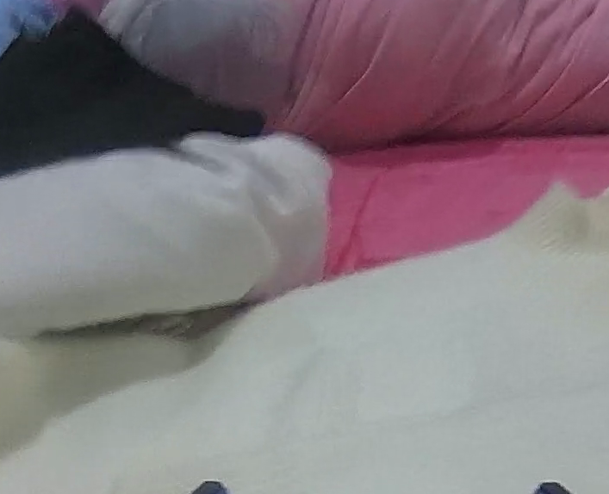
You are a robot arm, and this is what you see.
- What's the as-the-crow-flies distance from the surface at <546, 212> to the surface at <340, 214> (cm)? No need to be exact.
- roughly 13 cm
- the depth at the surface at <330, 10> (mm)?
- It's about 424 mm away.
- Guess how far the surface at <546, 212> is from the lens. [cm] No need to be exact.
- Its depth is about 33 cm.
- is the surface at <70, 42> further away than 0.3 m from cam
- yes
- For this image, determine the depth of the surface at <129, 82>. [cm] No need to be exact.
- Maybe 36 cm.
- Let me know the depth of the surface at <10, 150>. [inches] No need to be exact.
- Approximately 10 in.
